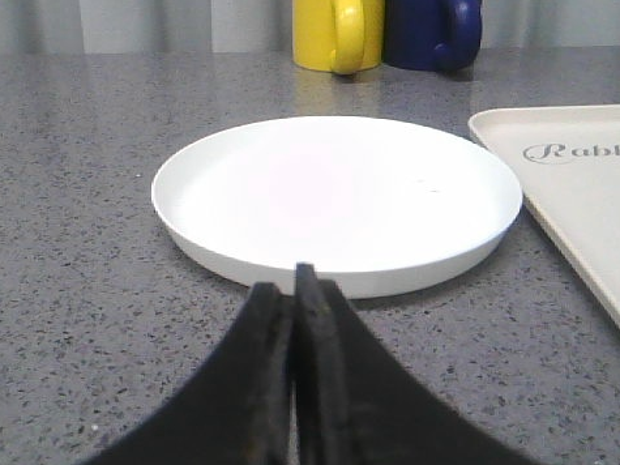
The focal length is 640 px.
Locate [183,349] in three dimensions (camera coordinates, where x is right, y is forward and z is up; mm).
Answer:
(-47, 239, -43)

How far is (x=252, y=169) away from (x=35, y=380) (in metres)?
0.19

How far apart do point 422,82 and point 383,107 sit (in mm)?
75

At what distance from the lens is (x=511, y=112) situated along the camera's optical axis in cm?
44.0

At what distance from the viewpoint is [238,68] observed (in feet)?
1.96

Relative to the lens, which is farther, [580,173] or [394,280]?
[580,173]

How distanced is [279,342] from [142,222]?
0.24 m

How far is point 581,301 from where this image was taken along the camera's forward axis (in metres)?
0.27

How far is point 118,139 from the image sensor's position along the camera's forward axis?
43.4 cm

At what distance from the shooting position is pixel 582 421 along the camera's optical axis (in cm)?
21.0

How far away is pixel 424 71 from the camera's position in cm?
58.0

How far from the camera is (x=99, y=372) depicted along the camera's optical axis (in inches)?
8.97

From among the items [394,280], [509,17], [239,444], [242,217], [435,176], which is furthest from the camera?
[509,17]

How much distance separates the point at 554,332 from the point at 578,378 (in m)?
0.03

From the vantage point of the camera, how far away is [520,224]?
325 mm

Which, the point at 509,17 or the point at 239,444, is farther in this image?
the point at 509,17

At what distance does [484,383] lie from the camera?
0.22 m

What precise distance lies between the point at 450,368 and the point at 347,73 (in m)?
0.37

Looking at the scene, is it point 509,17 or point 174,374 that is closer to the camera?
point 174,374

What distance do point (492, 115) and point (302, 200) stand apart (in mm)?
170

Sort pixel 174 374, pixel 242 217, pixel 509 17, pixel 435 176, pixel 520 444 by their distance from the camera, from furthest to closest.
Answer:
pixel 509 17 > pixel 435 176 > pixel 242 217 > pixel 174 374 > pixel 520 444

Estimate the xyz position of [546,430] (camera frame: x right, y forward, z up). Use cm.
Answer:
(7.2, 20.7, -6.0)

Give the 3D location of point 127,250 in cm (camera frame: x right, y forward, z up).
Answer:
(-8.7, 30.4, -0.8)
